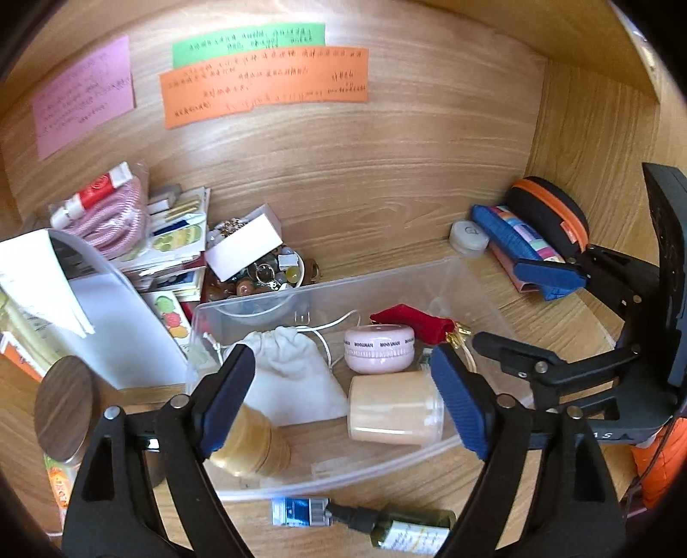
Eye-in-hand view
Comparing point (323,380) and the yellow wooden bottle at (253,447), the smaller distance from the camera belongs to the yellow wooden bottle at (253,447).
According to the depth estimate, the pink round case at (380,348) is 19.8 centimetres from the camera.
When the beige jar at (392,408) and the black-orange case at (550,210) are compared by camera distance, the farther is the black-orange case.
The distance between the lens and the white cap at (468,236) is 37.3 centimetres.
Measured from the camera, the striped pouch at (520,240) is 31.0 centimetres away.
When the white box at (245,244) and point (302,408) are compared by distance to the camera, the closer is point (302,408).
